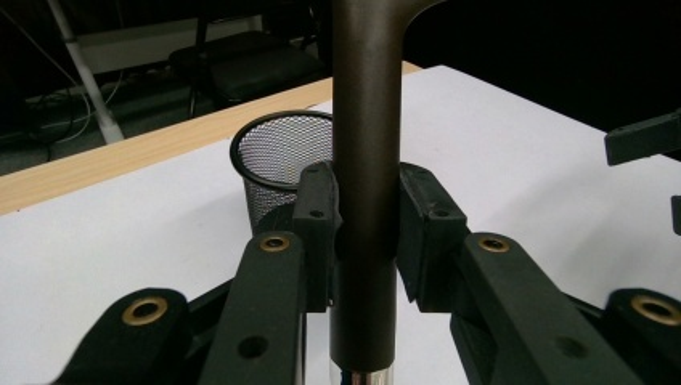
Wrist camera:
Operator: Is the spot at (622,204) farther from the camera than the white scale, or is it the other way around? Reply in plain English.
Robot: I don't see a white scale.
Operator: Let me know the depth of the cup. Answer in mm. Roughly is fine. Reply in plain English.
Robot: In this image, the depth of the cup is roughly 274 mm.
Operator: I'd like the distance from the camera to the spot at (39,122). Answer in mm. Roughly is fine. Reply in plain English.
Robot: The depth of the spot at (39,122) is 1494 mm.
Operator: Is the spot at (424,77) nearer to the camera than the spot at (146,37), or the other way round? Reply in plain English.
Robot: Of the spot at (146,37) and the spot at (424,77), the lower depth value goes to the spot at (424,77).
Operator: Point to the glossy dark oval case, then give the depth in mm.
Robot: This photo doesn't show any glossy dark oval case.
